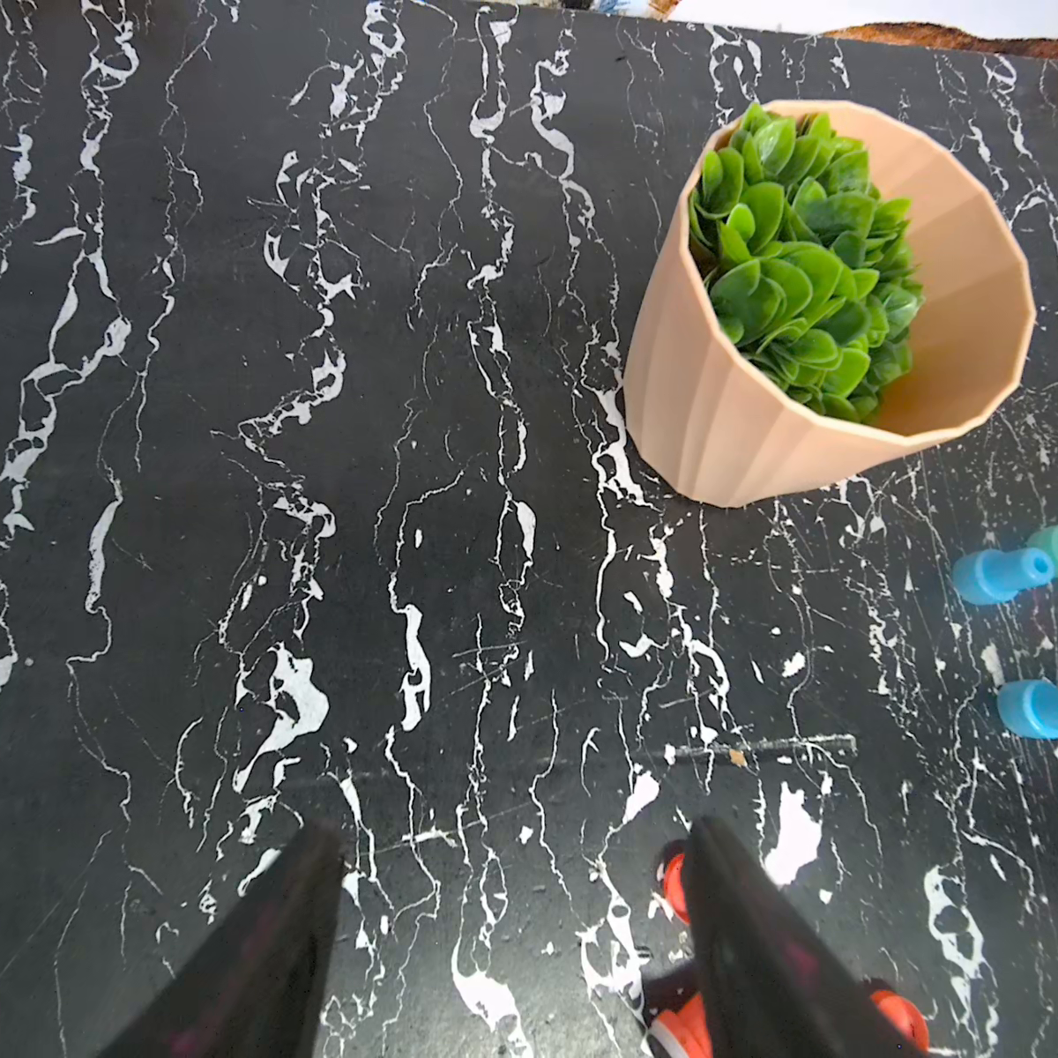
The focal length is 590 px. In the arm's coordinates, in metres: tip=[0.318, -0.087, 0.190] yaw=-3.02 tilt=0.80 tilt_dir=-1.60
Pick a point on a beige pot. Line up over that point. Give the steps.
Beige pot: pixel (727, 438)
Spot straight below the gripper: (460, 772)
Gap right in the image ≈ 0.094 m
Gap up in the image ≈ 0.114 m
Image right, in the arm's axes = (cos(yaw), sin(yaw)) = (cos(-3.02), sin(-3.02)) = (-0.993, -0.121)
Image up, in the arm's axes = (-sin(yaw), cos(yaw)) = (0.121, -0.993)
Move = gap right · image right + gap up · image up = 0.094 · (-0.993, -0.121) + 0.114 · (0.121, -0.993) = (-0.080, -0.125) m
Goal = tip + move = (0.318, -0.087) + (-0.080, -0.125) = (0.238, -0.212) m
Length of the move = √((-0.080)² + (-0.125)²) = 0.148 m
Lined up to begin with (within 0.02 m)? 0.148 ≥ 0.02, so no
